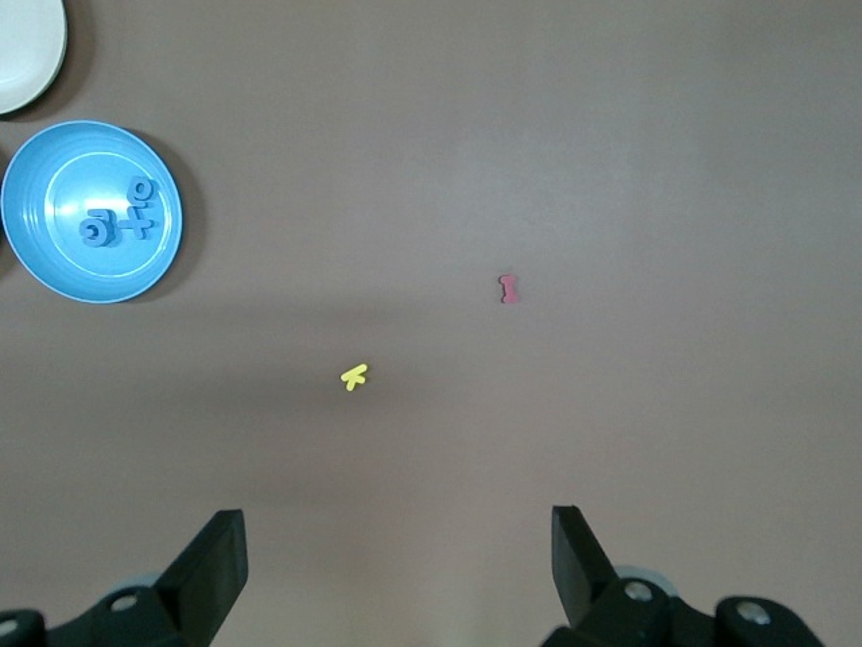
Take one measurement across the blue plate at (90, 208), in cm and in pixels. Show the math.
True size ~ 19.5 cm
Edges: (24, 144), (158, 278)
Size in pixels = sqrt((158 - 24)**2 + (278 - 144)**2) = 190 px
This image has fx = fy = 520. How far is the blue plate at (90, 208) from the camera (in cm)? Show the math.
Depth = focal length * true size / size in pixels = 520 * 19.5 / 190 = 53.4 cm
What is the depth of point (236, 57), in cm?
56.9
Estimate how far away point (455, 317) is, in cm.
61.3
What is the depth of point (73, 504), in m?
0.649
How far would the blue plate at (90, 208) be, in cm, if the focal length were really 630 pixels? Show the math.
Depth = focal length * true size / size in pixels = 630 * 19.5 / 190 = 64.7 cm
